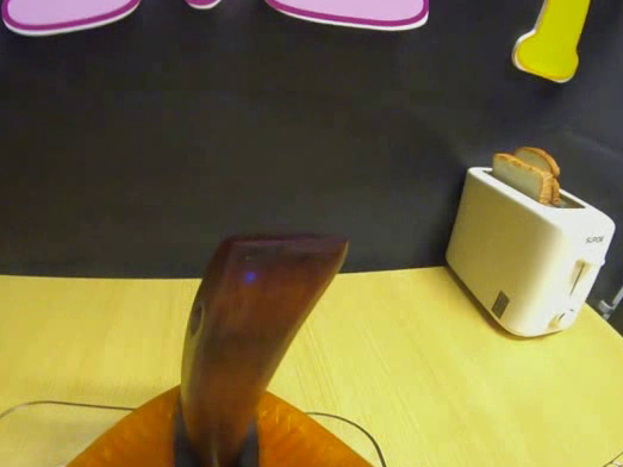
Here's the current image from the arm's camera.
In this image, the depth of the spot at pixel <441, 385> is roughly 34.4 centimetres.
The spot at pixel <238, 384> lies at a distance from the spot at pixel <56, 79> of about 30.5 centimetres.
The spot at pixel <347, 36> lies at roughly 29.6 centimetres from the camera.
